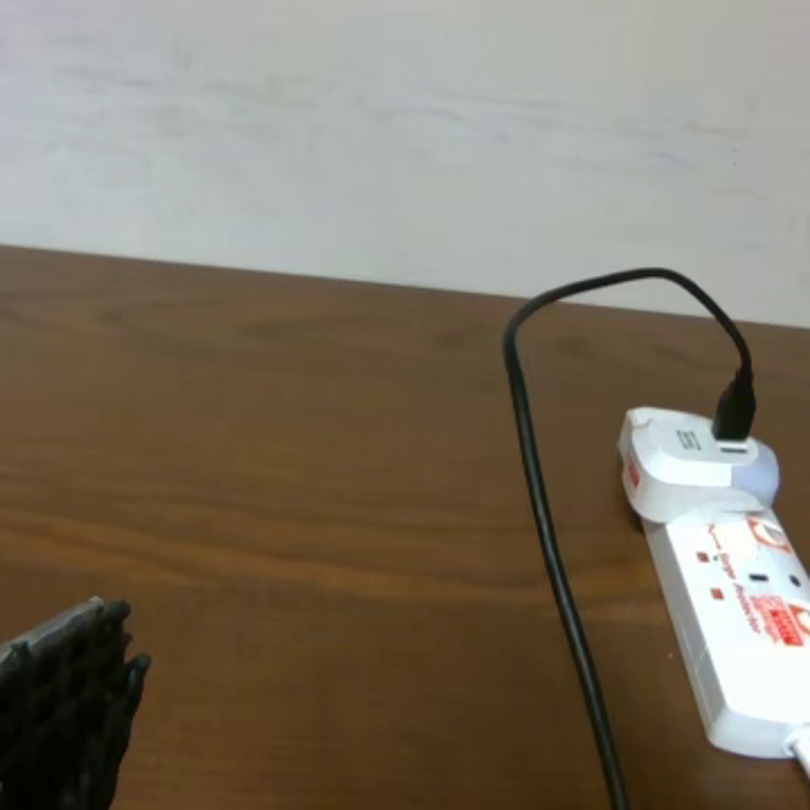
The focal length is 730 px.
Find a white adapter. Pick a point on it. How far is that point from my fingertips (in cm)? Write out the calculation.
Where the fingertips would meet: pixel (473, 669), depth ≈ 9.5 cm
White adapter: pixel (754, 622), depth ≈ 30.2 cm
Forward = object depth - fingertip depth = 30.2 - 9.5 = 20.7 cm
Right of the fingertips ≈ 11.6 cm
Down from the fingertips ≈ 5.7 cm
Total distance = sqrt(forward^2 + right^2 + down^2) = sqrt(20.7^2 + 11.6^2 + 5.7^2) = 24.4 cm
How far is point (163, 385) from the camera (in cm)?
44.8
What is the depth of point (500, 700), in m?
0.280
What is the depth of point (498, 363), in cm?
51.7
